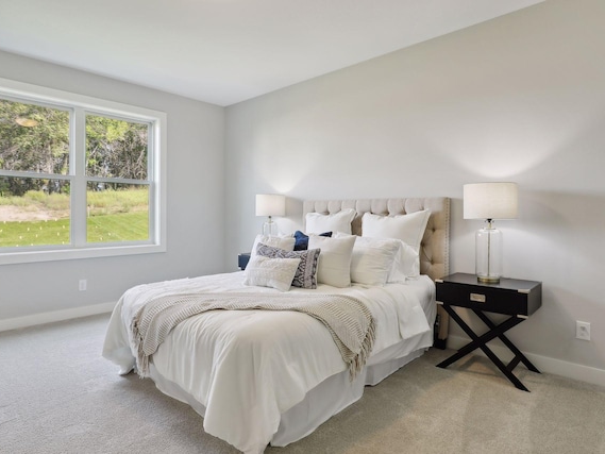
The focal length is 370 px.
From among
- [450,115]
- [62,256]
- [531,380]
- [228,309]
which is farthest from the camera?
[62,256]

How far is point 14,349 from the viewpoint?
303 cm

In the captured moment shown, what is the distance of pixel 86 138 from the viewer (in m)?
4.15

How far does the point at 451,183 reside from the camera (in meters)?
3.22

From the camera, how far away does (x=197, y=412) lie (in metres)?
2.07

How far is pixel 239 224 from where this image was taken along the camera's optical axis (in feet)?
17.0

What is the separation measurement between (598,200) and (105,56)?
433cm

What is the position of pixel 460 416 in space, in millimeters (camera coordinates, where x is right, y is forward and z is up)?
(895, 2131, -1072)

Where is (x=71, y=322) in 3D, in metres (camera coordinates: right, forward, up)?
(-2.41, 3.79, -1.00)

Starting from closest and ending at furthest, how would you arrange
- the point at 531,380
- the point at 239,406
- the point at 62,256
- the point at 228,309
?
1. the point at 239,406
2. the point at 228,309
3. the point at 531,380
4. the point at 62,256

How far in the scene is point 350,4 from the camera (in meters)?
2.73

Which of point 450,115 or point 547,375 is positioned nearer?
point 547,375

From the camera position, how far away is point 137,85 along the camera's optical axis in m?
4.42

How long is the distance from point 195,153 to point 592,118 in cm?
422

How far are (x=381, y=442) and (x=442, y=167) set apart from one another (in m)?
2.28

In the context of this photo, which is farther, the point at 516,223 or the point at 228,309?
the point at 516,223

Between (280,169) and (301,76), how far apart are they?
1.11 m

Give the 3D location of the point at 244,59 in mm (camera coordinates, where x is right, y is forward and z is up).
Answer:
(-585, 3672, 1672)

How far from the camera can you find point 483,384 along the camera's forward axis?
255 centimetres

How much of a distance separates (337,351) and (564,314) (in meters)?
1.81

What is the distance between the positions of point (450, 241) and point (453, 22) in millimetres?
1777

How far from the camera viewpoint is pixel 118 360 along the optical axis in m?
2.60

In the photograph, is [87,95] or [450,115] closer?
[450,115]
